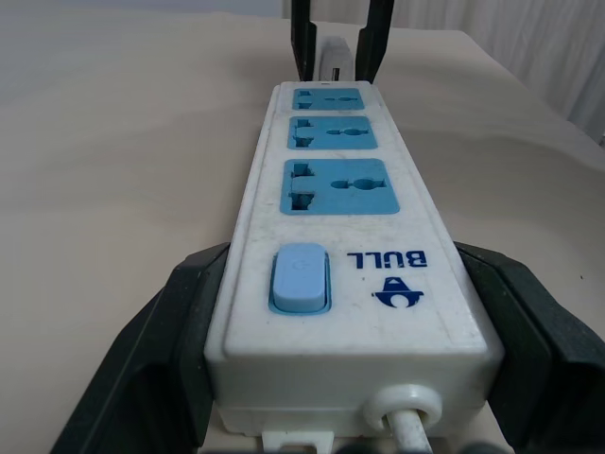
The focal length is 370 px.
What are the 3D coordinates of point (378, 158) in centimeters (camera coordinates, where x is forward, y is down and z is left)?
(13.2, -2.5, -2.7)

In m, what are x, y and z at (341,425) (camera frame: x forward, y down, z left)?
(0.082, 0.044, -0.009)

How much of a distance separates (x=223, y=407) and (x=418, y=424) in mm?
39

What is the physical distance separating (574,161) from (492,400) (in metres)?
0.215

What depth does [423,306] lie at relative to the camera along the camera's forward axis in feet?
0.245

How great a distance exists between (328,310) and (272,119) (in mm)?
113

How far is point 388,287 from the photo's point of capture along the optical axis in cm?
7.9

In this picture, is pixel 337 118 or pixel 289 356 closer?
pixel 289 356

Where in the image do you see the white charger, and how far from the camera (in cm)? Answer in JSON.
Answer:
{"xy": [333, 58], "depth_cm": 23.8}

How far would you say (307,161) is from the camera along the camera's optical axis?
0.130 m

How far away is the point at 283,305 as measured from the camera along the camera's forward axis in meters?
0.074

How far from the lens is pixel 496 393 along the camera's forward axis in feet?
0.233

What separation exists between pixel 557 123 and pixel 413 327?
282 mm

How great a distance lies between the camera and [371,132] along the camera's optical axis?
150mm

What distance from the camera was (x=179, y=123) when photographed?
23.1 cm

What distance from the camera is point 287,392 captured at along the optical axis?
73 millimetres

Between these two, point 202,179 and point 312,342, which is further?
point 202,179
